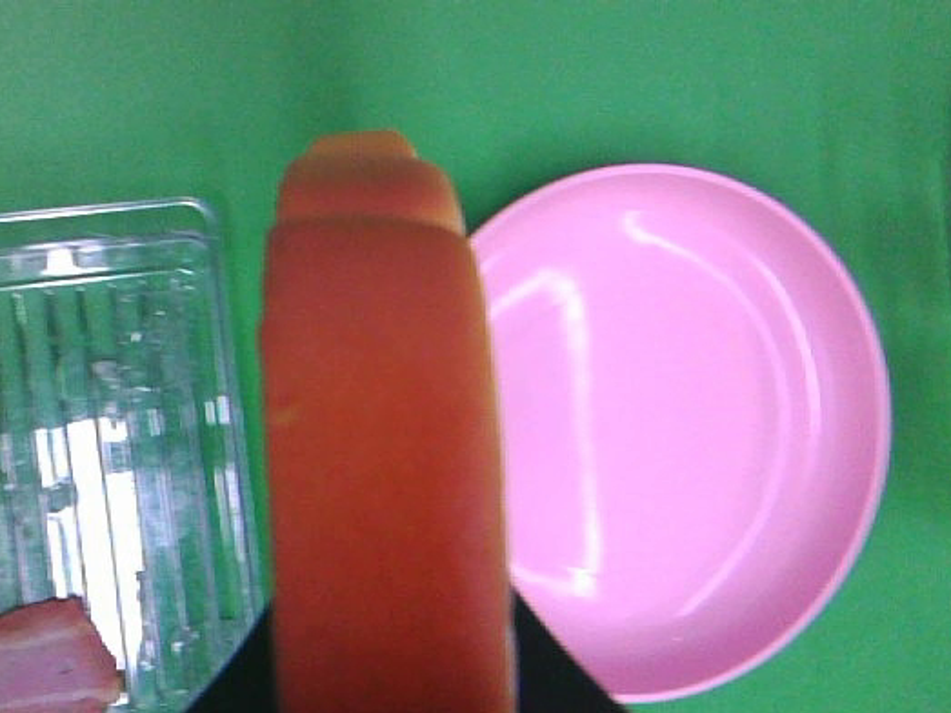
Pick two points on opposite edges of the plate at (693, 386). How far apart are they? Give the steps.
True size ≈ 20.2 cm
Edge pixels: (663, 166), (723, 681)
Size in pixels = √((723 - 663)² + (681 - 166)²) = 518 px
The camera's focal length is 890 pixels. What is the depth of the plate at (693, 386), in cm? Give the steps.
Depth = focal length · true size / size in pixels = 890 · 20.2 / 518 = 34.7 cm
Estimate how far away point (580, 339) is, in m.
0.368
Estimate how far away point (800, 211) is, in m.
0.391
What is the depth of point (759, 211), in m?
0.357
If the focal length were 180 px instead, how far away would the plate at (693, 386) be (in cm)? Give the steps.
Depth = focal length · true size / size in pixels = 180 · 20.2 / 518 = 7.0 cm
